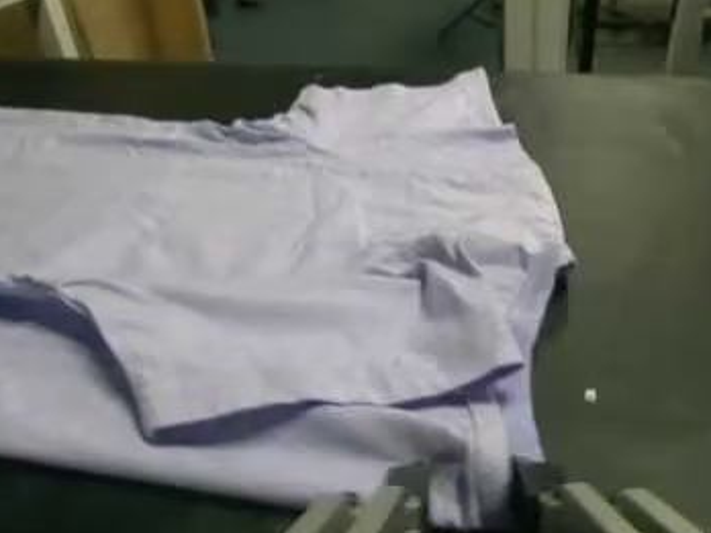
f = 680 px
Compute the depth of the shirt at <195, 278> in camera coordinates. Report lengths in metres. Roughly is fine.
I'd say 0.34m.
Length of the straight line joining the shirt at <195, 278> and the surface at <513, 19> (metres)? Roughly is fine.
They're about 1.02m apart.
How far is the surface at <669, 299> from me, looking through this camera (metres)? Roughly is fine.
Roughly 0.31m from the viewpoint.
